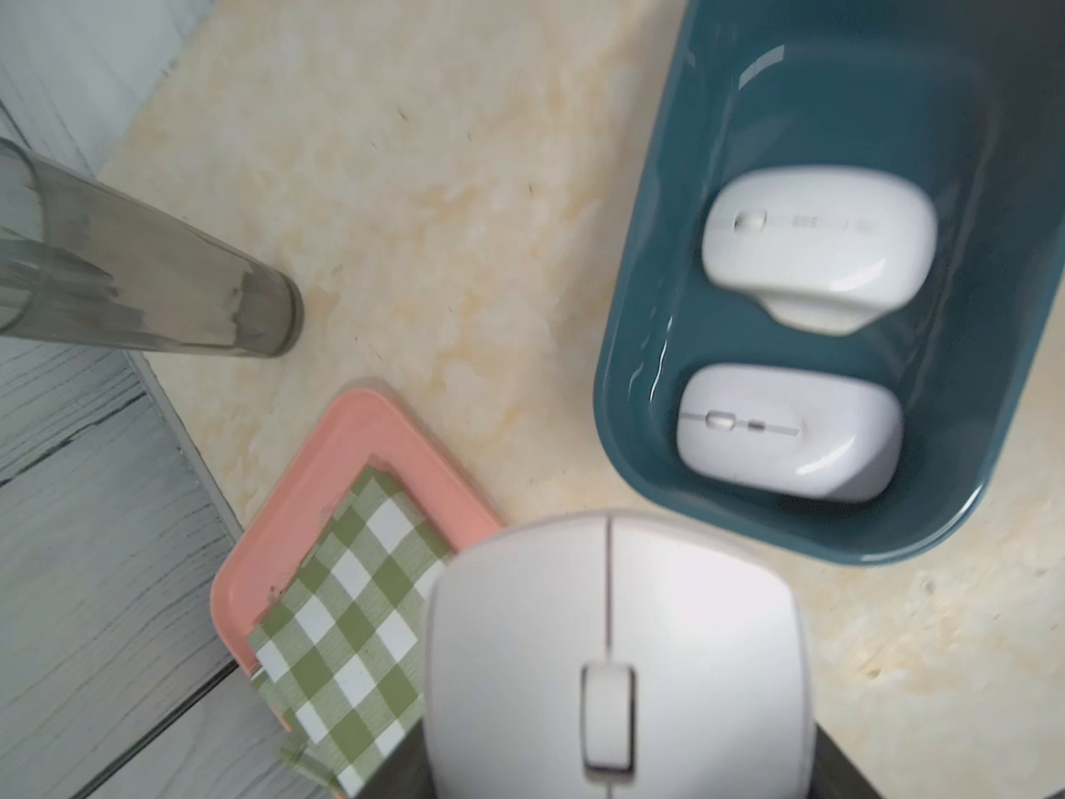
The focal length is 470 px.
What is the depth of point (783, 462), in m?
0.233
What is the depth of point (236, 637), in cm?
34.6
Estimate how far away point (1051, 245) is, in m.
0.183
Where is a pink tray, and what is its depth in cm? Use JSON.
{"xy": [366, 432], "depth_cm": 32.0}
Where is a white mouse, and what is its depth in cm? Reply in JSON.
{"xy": [620, 727], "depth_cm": 6.1}
